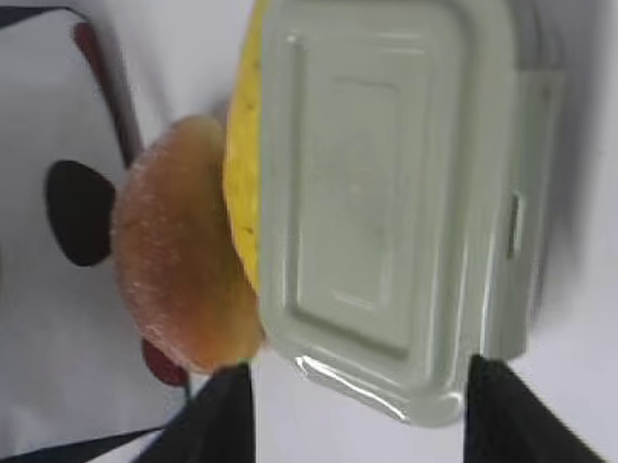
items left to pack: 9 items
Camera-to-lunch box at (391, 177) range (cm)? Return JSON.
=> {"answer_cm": 23.0}
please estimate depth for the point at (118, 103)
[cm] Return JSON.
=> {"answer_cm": 43.4}
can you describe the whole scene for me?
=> a pale green plastic container with a lid sits on a white surface, next to something yellow and a rounded brownish-orange item. on the left there's a white thing with dark and red markings. two dark gripper fingers poke in from the bottom edge.
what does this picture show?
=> a pale green lidded container on a white surface, with something yellow and a brownish-orange rounded item beside it and dark gripper fingers at the bottom.
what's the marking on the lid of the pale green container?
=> a raised rectangular outline
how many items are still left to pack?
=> there are 9 items left to pack.
